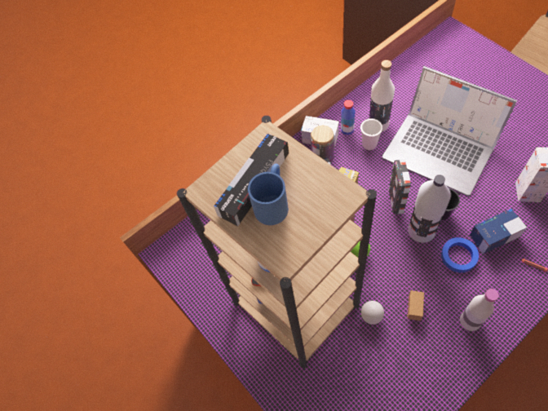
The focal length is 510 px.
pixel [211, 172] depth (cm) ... 101
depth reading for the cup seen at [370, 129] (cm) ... 178
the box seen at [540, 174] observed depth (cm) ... 150
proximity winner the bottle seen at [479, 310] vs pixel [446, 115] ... bottle seen at [479, 310]
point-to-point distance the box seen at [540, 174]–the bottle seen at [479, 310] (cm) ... 48
